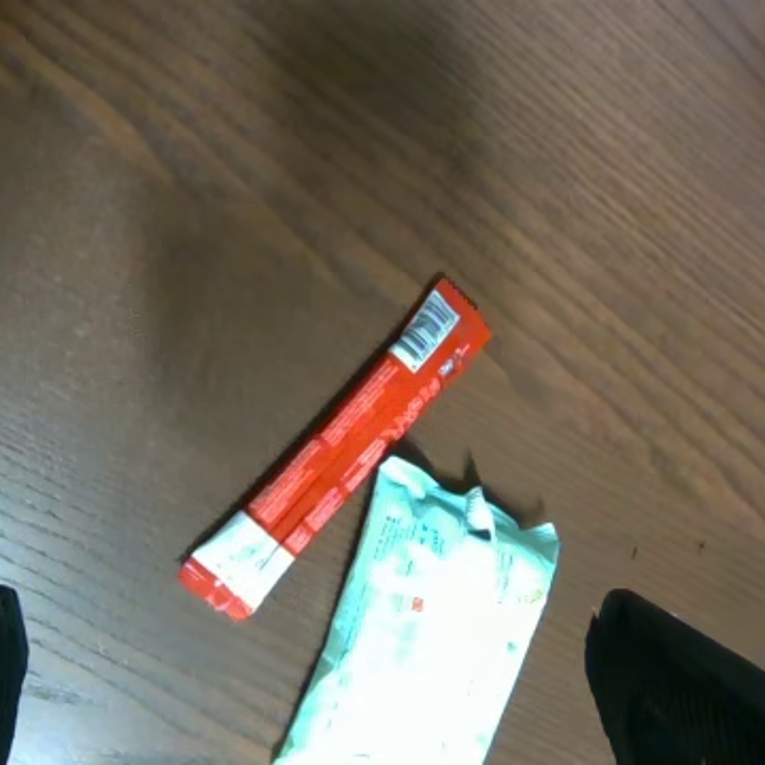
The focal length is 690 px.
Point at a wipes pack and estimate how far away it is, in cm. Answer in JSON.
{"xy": [451, 574], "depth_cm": 25.6}
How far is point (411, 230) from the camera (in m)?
0.282
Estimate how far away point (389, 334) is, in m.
0.280
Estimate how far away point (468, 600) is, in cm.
25.6
